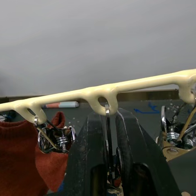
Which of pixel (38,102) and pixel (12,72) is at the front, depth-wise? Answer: Pixel (38,102).
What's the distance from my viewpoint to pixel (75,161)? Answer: ~0.061 metres.
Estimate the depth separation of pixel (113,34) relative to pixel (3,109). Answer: ~0.659 metres.
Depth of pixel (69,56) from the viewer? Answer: ~0.844 metres.
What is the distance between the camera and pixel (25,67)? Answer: ~0.911 metres.
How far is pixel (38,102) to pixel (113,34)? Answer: ~0.739 metres.
